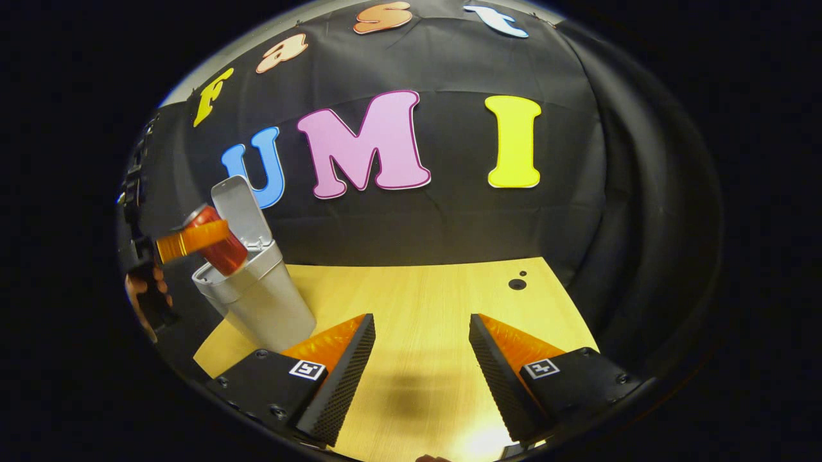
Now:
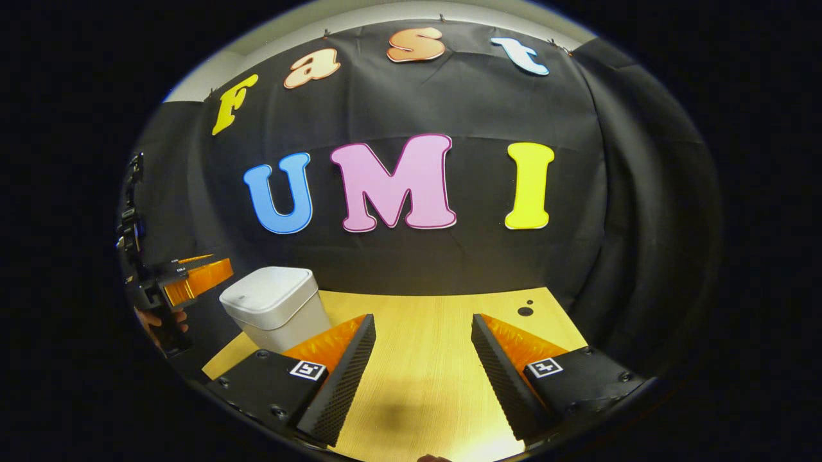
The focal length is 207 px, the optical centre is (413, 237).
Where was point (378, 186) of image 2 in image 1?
[345, 148]
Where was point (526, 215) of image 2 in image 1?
[513, 172]
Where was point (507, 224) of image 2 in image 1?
[491, 182]
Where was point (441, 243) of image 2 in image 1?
[417, 206]
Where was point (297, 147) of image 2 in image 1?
[267, 123]
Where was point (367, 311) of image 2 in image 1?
[345, 284]
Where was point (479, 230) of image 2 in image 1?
[458, 189]
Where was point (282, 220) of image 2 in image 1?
[257, 195]
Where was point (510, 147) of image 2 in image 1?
[487, 100]
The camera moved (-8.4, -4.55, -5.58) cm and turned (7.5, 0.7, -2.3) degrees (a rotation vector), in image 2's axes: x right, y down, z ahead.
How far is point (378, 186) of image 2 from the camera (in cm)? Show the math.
In image 1: (345, 148)
Lens distortion: too large to triangulate
Depth ≈ 60.4 cm
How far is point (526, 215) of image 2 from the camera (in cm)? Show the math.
In image 1: (513, 172)
Lens distortion: too large to triangulate
Depth ≈ 60.1 cm
